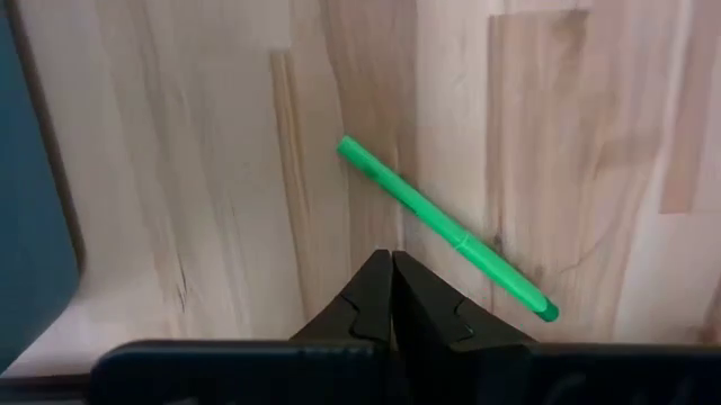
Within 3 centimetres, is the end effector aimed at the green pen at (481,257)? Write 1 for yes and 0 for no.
0
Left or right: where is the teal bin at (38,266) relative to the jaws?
Left.
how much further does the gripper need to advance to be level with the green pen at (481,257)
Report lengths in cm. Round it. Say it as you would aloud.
Six centimetres.
